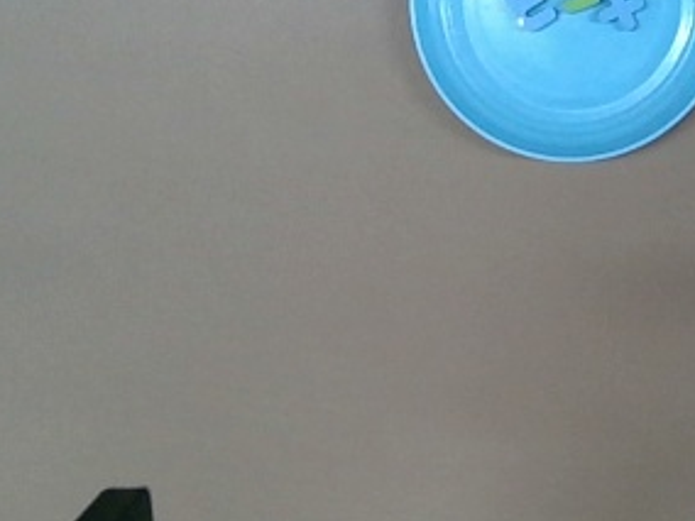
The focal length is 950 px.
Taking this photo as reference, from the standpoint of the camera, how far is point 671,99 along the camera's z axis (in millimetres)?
564

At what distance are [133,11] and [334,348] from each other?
26.4cm

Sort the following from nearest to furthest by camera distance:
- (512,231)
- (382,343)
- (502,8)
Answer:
(502,8)
(512,231)
(382,343)

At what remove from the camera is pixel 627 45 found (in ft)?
1.878

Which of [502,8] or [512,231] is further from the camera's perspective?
[512,231]

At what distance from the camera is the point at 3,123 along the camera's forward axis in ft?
2.251

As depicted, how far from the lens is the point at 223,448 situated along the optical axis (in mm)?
711

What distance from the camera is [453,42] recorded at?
23.23 inches

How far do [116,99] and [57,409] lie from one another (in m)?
0.233

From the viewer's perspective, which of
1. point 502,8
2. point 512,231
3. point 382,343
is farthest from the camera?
point 382,343

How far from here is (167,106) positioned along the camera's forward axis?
0.657 metres

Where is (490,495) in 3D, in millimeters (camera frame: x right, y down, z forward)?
(102, 165, 675)

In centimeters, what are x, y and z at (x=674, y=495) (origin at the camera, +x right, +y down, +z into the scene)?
(22.7, 16.4, 64.5)

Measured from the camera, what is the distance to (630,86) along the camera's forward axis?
57.7 centimetres

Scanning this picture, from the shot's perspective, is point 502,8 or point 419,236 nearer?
point 502,8

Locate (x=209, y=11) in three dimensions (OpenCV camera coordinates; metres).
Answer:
(-0.090, -0.165, 0.635)

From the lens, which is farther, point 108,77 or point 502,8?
point 108,77

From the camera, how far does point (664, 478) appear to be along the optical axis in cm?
64.4

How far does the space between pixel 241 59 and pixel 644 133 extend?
0.269m

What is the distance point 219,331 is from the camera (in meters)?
0.690

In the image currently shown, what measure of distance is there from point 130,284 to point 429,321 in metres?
0.211

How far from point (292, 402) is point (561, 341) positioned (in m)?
0.195
